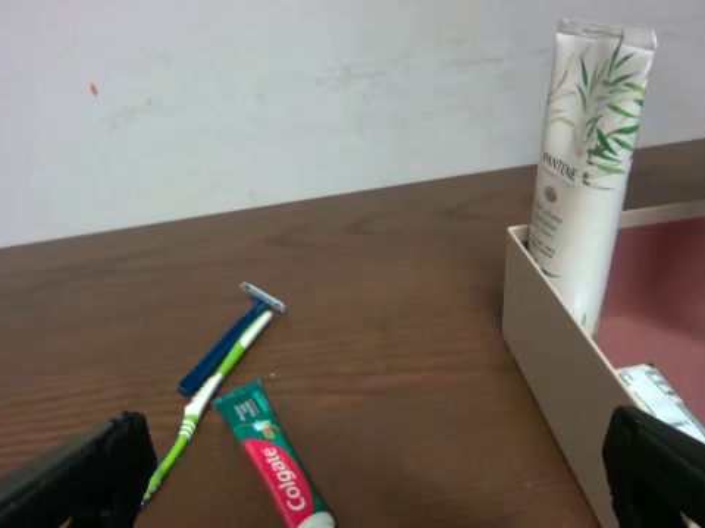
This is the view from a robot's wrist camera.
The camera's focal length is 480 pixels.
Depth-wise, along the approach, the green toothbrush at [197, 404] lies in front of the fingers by 7 inches.
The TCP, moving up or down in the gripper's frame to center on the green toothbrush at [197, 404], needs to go 6 inches down.
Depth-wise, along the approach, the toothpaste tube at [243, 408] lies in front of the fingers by 7 inches.
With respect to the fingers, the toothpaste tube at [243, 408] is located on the left.
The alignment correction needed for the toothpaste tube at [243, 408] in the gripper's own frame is 3 inches left and 6 inches down.
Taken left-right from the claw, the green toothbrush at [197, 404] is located 4 inches left.
